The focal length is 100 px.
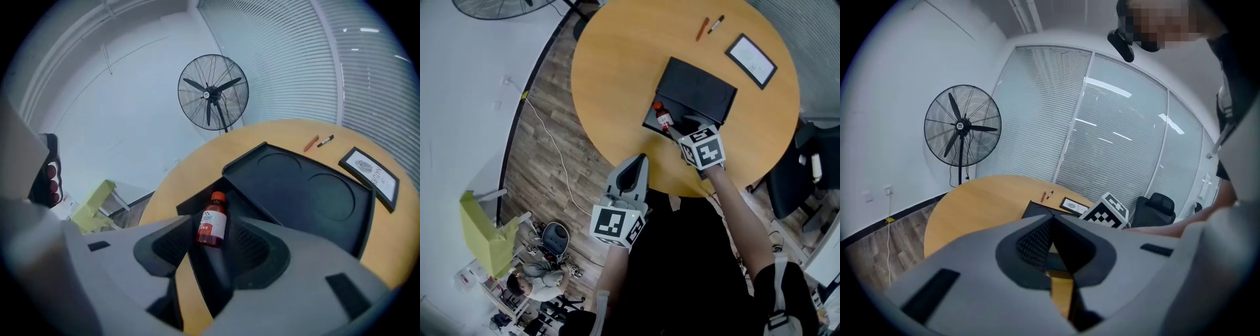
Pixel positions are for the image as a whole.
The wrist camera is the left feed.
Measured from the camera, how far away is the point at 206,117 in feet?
3.410

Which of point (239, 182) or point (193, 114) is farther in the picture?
point (193, 114)

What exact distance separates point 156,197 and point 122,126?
4.542 feet

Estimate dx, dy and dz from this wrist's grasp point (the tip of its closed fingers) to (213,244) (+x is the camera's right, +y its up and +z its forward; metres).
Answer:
(0.010, -0.064, 0.022)

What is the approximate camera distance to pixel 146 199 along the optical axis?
160.1 cm

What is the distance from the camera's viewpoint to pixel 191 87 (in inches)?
33.85

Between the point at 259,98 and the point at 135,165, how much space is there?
1835 mm

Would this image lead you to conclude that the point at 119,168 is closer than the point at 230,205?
No

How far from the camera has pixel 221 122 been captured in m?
1.107

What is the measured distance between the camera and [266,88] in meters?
0.666

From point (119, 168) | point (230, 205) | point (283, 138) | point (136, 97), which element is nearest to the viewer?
point (230, 205)

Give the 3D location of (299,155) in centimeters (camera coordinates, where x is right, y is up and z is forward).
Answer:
(17.7, 2.4, 16.0)

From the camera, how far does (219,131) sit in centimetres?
141.8

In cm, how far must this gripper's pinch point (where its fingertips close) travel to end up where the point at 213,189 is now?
10.2

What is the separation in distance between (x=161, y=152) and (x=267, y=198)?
4.888 ft

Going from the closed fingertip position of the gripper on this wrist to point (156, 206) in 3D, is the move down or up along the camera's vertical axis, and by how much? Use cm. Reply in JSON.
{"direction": "down", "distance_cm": 7.8}

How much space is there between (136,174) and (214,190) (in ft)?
5.485

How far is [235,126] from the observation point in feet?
4.226

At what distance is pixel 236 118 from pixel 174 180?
0.872m

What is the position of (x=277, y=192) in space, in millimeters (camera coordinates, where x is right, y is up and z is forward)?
(100, -39, 132)

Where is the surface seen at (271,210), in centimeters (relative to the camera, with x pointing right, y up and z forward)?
(8.2, -5.9, 11.6)

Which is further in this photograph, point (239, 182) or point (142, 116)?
point (142, 116)

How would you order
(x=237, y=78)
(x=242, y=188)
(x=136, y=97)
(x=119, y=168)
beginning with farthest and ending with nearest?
(x=119, y=168) → (x=136, y=97) → (x=237, y=78) → (x=242, y=188)

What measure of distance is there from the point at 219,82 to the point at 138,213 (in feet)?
7.020

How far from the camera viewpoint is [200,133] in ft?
4.539

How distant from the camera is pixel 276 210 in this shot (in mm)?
113

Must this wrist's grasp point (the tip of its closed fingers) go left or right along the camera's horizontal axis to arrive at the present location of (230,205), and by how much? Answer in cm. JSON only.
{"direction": "right", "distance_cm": 4.7}
